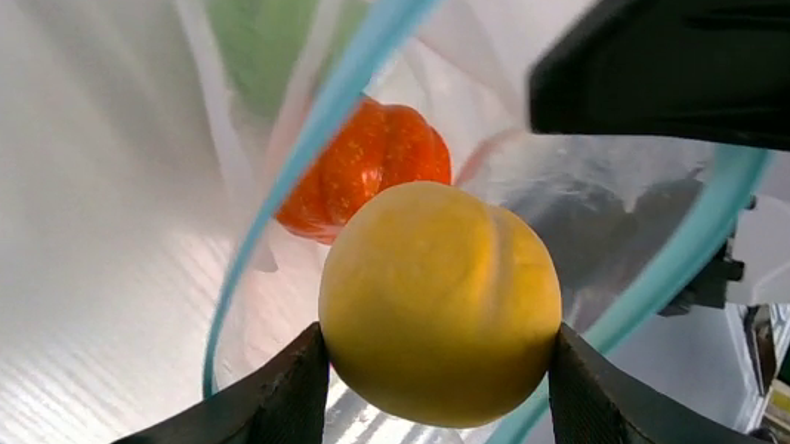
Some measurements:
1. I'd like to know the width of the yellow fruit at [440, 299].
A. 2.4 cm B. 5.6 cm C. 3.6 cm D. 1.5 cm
B
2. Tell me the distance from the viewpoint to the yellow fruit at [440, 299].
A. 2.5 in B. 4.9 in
B
